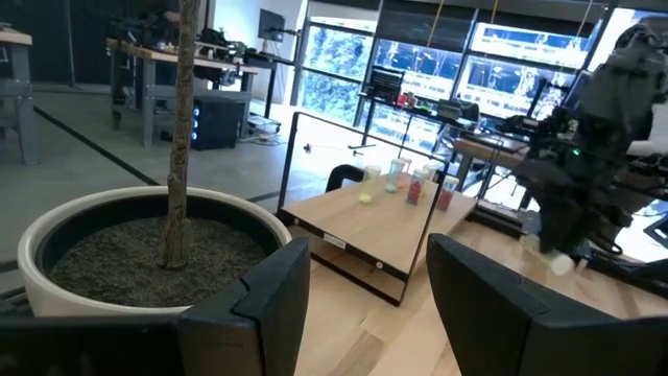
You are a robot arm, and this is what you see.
> I'm aiming for the white plant pot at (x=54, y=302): left or right from here?
left
> Measured only along the gripper's pointing direction, how far away from the fingertips is the white plant pot, in millimeters?
12
